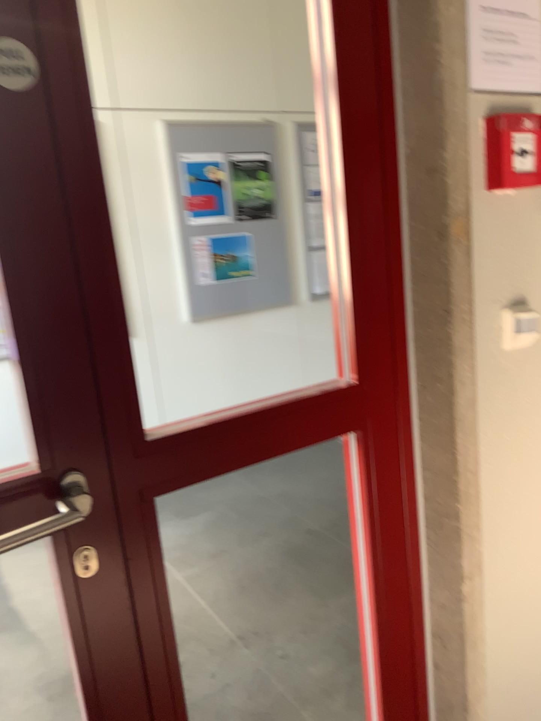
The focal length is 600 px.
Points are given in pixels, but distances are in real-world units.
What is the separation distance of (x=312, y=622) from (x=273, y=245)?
2611 mm

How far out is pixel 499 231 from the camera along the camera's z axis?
1174 mm

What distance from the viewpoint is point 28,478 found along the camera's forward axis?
0.82m

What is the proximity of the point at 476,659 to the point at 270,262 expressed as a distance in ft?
10.3

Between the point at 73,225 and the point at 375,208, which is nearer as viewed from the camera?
the point at 73,225

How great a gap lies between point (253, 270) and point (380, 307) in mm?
2984

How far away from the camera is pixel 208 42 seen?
3.67 metres

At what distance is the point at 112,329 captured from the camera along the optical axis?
837 millimetres

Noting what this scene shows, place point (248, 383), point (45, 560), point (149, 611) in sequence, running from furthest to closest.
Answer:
point (248, 383) → point (45, 560) → point (149, 611)

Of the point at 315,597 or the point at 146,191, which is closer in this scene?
the point at 315,597

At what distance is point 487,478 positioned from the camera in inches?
50.0

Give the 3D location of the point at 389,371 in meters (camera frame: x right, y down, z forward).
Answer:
(0.22, 0.03, 1.14)

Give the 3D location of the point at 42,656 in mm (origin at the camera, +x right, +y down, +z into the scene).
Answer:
(-818, 1064, 2131)

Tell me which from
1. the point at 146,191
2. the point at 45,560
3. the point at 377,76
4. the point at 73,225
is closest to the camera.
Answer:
the point at 73,225

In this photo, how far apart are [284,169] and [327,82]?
317 cm

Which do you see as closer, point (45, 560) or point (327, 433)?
point (327, 433)

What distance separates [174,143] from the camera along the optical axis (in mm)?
3604

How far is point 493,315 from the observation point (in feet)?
3.95

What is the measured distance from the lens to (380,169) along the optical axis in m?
1.06

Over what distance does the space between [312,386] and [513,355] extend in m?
0.47

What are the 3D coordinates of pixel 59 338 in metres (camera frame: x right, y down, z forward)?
(-0.28, -0.03, 0.79)

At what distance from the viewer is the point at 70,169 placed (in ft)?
2.55

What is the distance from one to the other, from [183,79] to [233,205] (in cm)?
80
